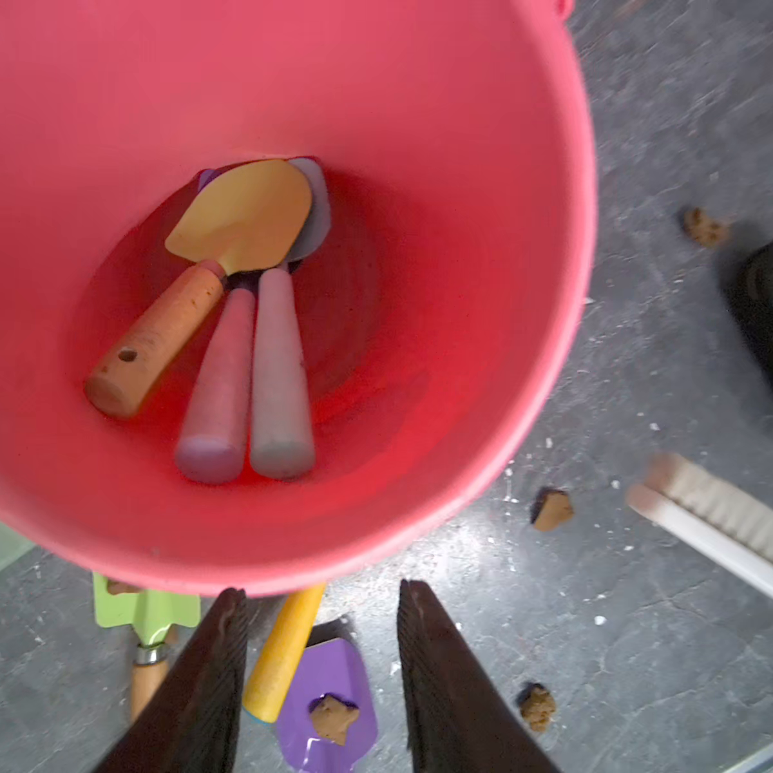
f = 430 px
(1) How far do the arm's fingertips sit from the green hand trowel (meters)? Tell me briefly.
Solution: The green hand trowel sits 0.241 metres from the gripper's fingertips.
